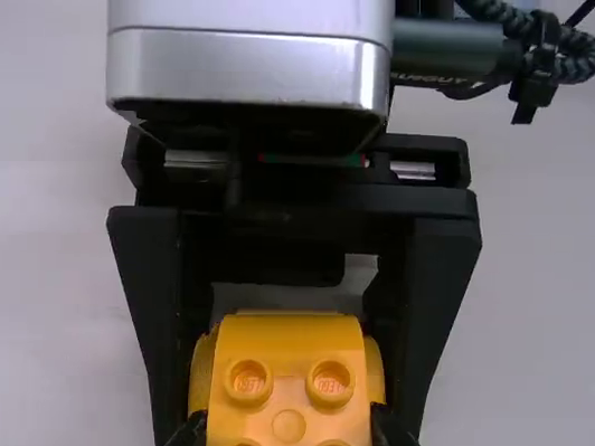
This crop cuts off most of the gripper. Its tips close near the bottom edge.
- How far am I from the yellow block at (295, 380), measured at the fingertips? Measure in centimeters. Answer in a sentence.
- The gap from the gripper tips to the yellow block at (295, 380) is around 1.3 cm.
